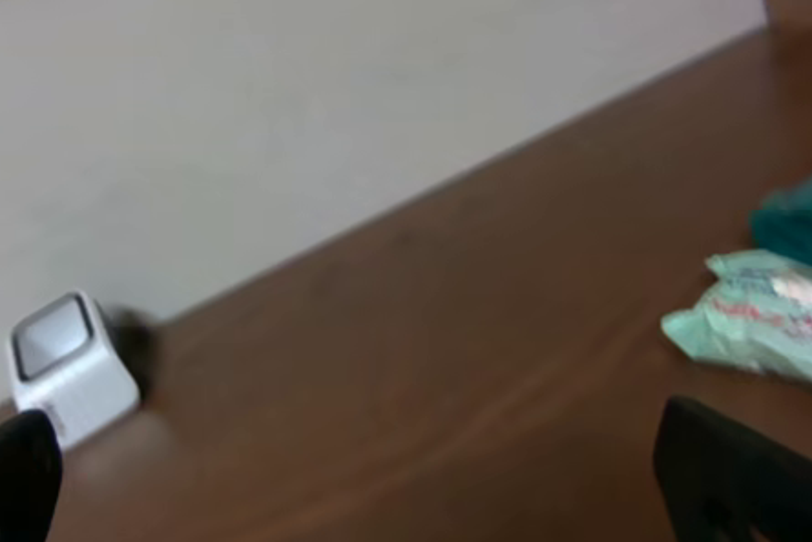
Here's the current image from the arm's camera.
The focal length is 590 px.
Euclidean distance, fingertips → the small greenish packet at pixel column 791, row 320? around 26.9 cm
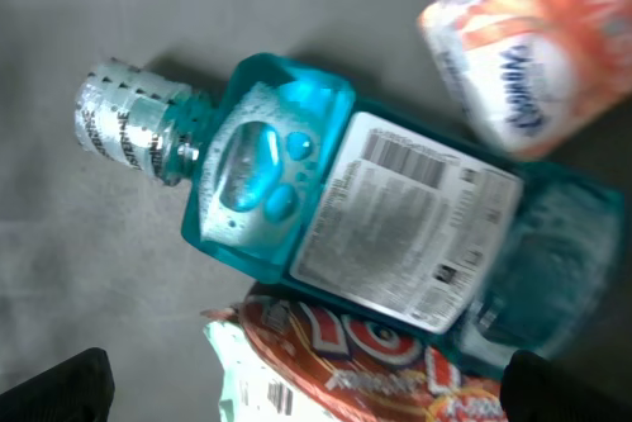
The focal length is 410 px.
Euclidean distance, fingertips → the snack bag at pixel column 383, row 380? around 4.8 cm
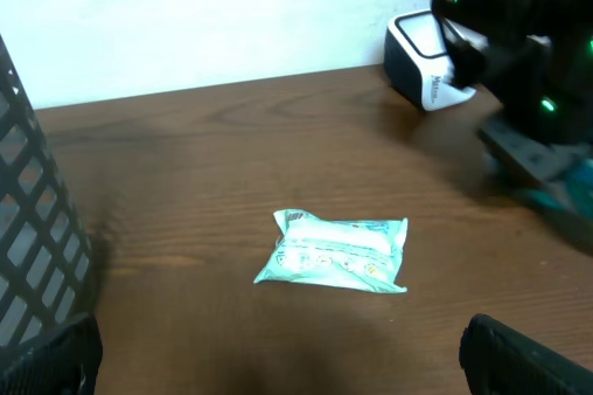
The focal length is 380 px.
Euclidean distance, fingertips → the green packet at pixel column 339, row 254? around 23.0 cm
